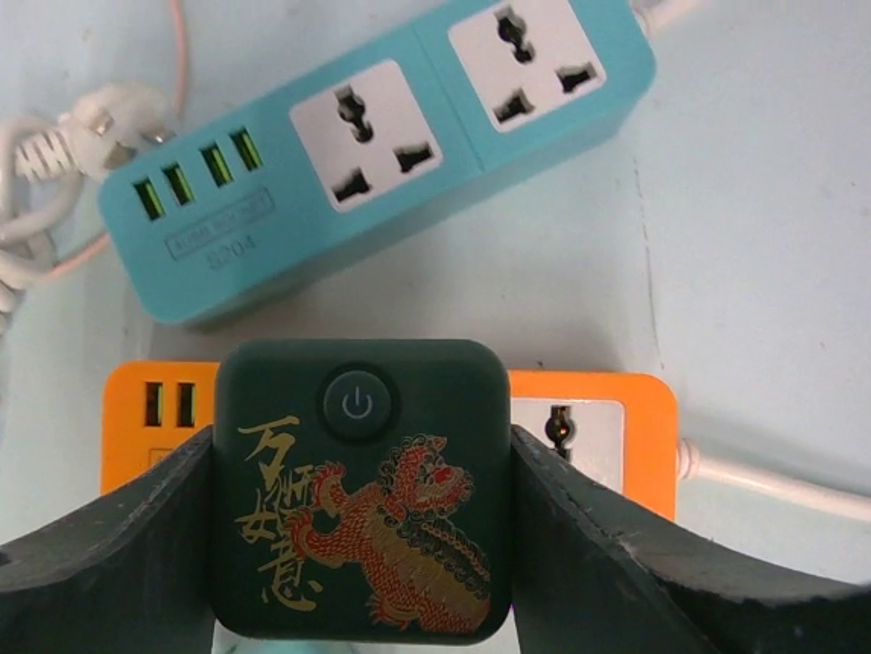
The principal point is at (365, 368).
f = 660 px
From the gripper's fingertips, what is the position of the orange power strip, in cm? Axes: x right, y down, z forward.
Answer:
[-5.5, -1.1, 2.7]
